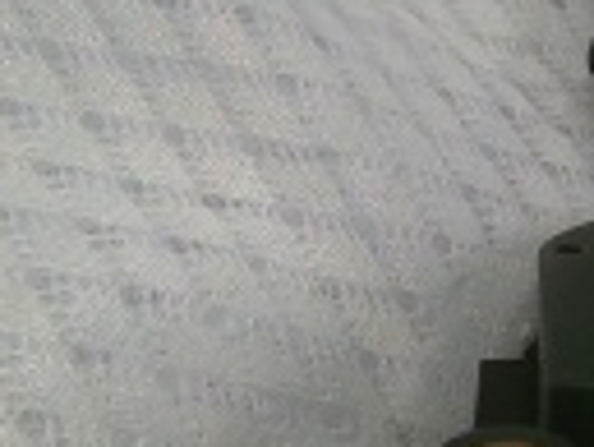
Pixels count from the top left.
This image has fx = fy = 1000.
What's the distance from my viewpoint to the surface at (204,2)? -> 0.116m
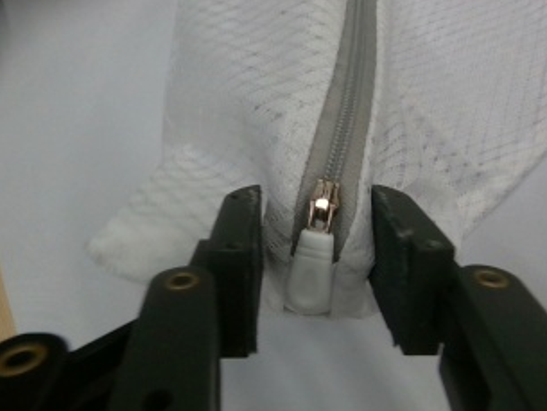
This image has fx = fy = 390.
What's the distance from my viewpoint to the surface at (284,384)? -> 0.141m
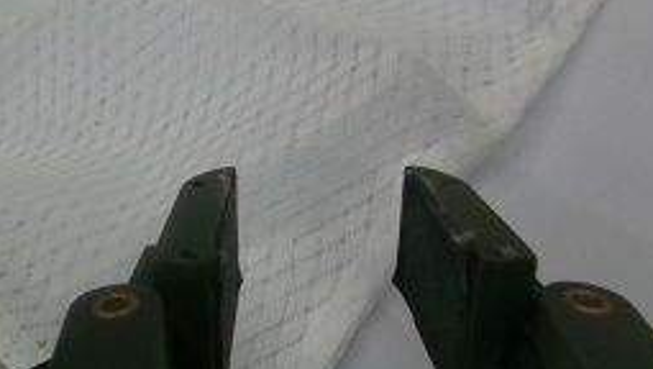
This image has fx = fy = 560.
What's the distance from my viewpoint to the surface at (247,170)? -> 0.162m
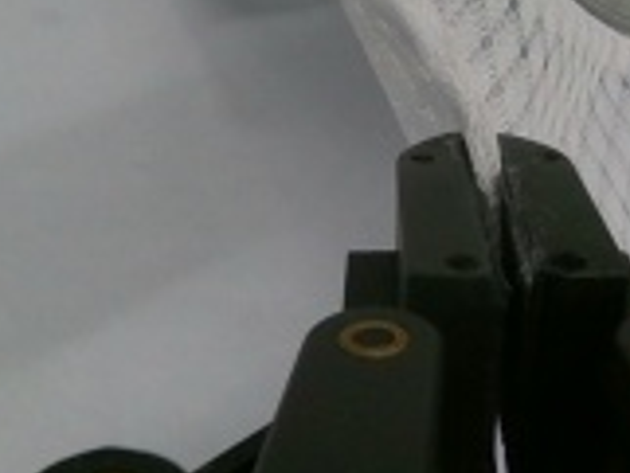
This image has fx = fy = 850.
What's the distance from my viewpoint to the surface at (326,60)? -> 0.169m
